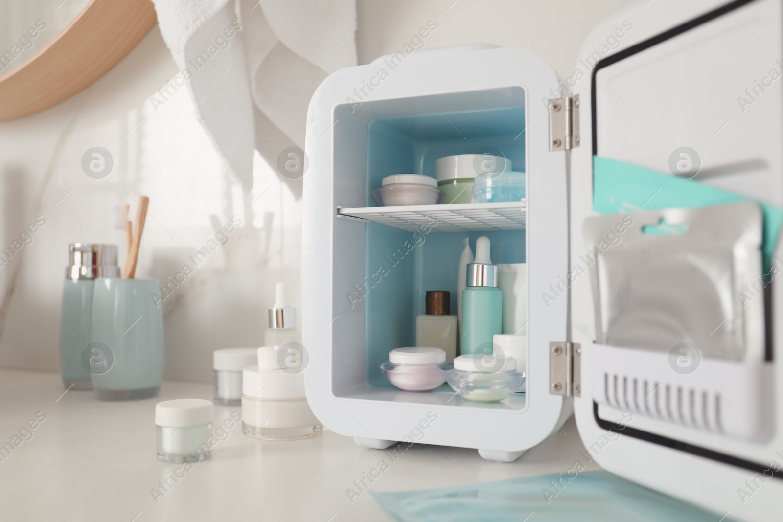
Question: Could you tell me how long the light blue dispenser bottle located at column 81, row 308 is in the real world (centimeters)? Answer in JSON.
Answer: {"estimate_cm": 14.9}

Question: Let me know the length of the stacked cream jar located at column 277, row 397. (Unit: centimeters) Answer in JSON.
Answer: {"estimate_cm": 7.6}

Question: How long is the toothbrush holder please (centimeters)? Answer in JSON.
Answer: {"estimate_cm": 11.6}

Question: Looking at the picture, what's the actual width of the toothbrush holder (centimeters)? Answer in JSON.
Answer: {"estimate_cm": 7.0}

Question: From the camera, how far is the light blue dispenser bottle located at column 81, row 308 (centimeters)? Answer in JSON.
Answer: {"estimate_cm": 85.6}

Question: Tell me which of the toothbrush holder and the stacked cream jar located at column 277, row 397 sits nearer to the lens. Answer in JSON.
Answer: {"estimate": "stacked cream jar"}

